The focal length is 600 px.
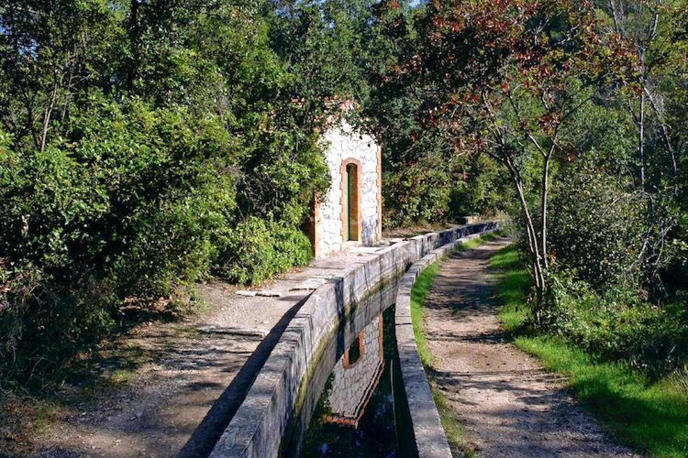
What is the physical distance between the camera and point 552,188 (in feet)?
42.4

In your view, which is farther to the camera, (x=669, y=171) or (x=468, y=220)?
(x=468, y=220)

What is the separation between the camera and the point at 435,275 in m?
14.8

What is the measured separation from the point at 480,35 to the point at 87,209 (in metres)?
5.14

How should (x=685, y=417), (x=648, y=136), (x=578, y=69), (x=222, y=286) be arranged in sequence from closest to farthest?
(x=685, y=417) < (x=578, y=69) < (x=222, y=286) < (x=648, y=136)

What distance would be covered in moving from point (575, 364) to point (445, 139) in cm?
330

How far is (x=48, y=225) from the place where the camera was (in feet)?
21.1

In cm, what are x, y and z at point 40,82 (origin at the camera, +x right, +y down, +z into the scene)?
(-414, -200, 818)

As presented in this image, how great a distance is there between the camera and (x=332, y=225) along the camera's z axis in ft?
55.8

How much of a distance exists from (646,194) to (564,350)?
2758 millimetres

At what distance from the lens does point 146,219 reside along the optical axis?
732 centimetres

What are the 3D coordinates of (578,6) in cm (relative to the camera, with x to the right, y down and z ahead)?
(331, -314, 846)

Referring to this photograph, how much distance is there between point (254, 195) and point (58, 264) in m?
6.73

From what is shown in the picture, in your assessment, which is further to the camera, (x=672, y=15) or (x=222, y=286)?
(x=222, y=286)

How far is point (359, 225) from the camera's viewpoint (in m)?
19.3

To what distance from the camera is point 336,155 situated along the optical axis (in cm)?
1736

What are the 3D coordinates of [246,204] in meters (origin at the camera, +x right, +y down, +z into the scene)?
(-2.15, -0.55, 13.17)

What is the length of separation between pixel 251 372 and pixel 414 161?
358 centimetres

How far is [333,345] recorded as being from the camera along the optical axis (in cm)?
1038

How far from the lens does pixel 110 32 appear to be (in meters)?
8.26

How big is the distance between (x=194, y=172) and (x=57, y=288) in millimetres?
2114

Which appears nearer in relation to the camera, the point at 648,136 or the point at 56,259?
the point at 56,259

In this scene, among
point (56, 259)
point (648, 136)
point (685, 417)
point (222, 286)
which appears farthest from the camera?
point (648, 136)
